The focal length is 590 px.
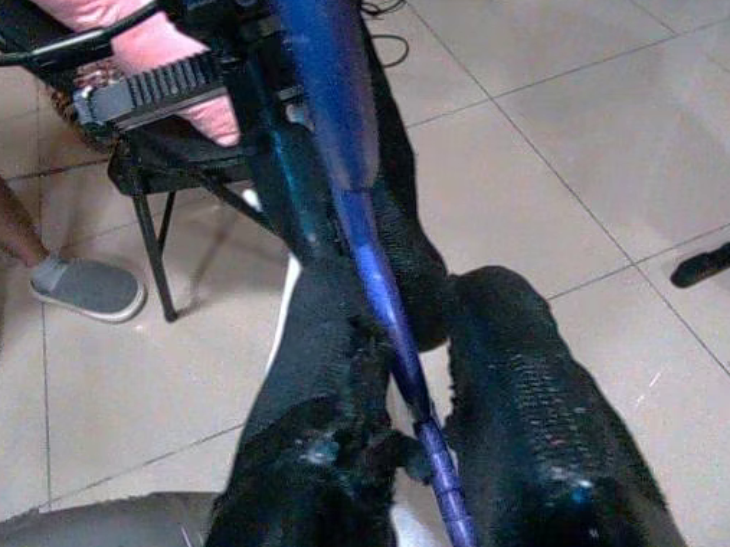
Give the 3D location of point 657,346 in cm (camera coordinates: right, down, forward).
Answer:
(48.3, 12.0, 95.7)

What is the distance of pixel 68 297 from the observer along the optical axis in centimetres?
113.1

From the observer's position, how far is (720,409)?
896 mm

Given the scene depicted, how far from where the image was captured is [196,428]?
98.8 cm

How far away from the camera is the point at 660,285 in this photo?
3.309ft

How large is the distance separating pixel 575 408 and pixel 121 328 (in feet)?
3.835

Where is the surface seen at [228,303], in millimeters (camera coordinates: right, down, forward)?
(-264, 56, 1123)

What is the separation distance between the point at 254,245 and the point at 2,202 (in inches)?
17.95

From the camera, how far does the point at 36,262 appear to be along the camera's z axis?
3.739ft

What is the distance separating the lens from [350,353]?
73 mm

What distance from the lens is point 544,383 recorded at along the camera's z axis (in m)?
0.065

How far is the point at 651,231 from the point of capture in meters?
1.064

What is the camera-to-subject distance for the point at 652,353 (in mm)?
952

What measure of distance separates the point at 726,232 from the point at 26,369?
1316mm

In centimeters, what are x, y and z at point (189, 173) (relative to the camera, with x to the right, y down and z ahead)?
(-26.2, -14.9, 85.8)

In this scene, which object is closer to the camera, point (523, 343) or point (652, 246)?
point (523, 343)

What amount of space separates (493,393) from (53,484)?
3.579 ft

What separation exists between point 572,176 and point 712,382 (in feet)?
1.504

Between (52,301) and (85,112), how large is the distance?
3.675 ft

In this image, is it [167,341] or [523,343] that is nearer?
[523,343]
